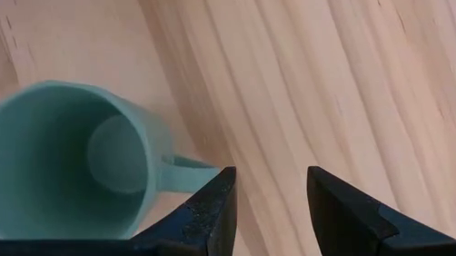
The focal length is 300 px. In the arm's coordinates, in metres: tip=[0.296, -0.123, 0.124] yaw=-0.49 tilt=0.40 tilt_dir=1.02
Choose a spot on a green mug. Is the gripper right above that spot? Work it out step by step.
Green mug: pixel (73, 161)
Where the gripper would land: (256, 155)
Offset right in the picture ≈ -0.132 m
Offset up in the picture ≈ -0.003 m
Picture right, in the arm's axes = (cos(yaw), sin(yaw)) = (cos(-0.49), sin(-0.49)) = (0.882, -0.471)
Picture up, in the arm's axes = (-sin(yaw), cos(yaw)) = (0.471, 0.882)
Move = offset right × picture right + offset up × picture up = -0.132 × (0.882, -0.471) + (-0.003) × (0.471, 0.882) = (-0.118, 0.060) m
Target = tip + move = (0.296, -0.123) + (-0.118, 0.060) = (0.178, -0.063) m
Distance to move = √((-0.118)² + 0.060²) = 0.132 m
Lined up (within 0.02 m)? 0.132 ≥ 0.02, so no
